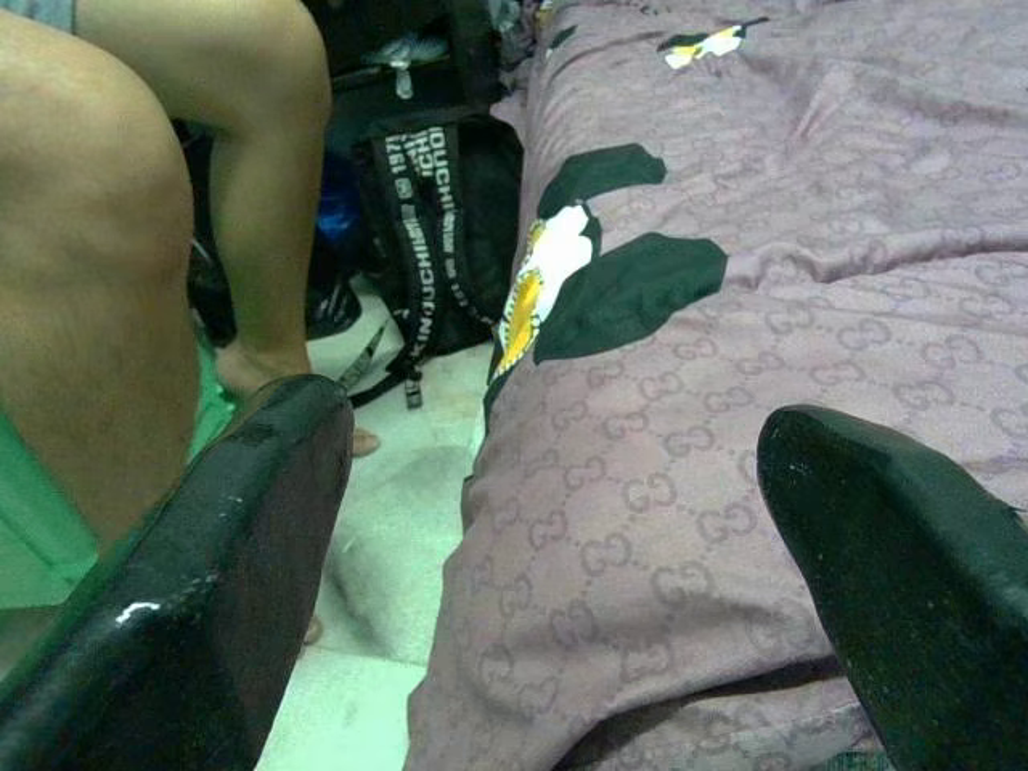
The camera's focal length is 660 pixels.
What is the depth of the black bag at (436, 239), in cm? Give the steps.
Actual size ≈ 35.9 cm
Edges: (435, 354), (438, 115)
Apparent size = √((438 − 435)² + (354 − 115)²) = 239 px
Distance from the camera = focal length × actual size ÷ apparent size = 660 × 35.9 ÷ 239 = 99.1 cm
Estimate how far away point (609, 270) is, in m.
0.321
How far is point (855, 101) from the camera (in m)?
0.432
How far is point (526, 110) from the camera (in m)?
1.075
